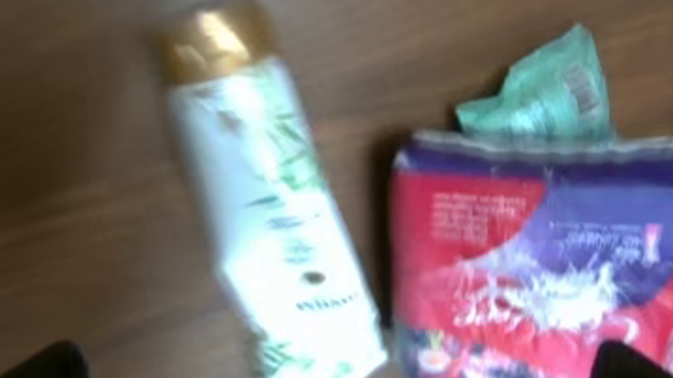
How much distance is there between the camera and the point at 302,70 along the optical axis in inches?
11.37

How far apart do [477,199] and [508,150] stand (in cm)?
3.8

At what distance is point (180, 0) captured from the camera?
0.27 meters

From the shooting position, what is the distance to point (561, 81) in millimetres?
309

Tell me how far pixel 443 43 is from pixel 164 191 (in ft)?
0.51

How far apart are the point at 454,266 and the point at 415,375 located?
64 millimetres

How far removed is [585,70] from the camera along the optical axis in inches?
12.28

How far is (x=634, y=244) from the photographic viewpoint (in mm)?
259

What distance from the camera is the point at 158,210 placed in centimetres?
28.7

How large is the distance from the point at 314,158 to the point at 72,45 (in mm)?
116

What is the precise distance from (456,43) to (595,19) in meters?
0.08

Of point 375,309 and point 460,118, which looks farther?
point 375,309

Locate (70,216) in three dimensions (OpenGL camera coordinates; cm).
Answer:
(-12.2, -1.2, -27.7)

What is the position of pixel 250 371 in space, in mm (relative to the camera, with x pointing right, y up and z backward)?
(-45, -96, -323)

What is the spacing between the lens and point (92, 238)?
0.927 ft

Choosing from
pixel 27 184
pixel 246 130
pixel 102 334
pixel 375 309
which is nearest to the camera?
pixel 246 130

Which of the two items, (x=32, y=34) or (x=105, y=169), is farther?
(x=105, y=169)

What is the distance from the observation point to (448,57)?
0.31 meters

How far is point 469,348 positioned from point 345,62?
0.15m

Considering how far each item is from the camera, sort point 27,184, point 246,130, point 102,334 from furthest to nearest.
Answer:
point 102,334 → point 27,184 → point 246,130

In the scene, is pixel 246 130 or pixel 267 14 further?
pixel 267 14

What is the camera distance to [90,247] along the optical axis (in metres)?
0.28

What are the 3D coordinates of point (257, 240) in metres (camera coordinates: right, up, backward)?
(-0.035, -0.022, -0.268)
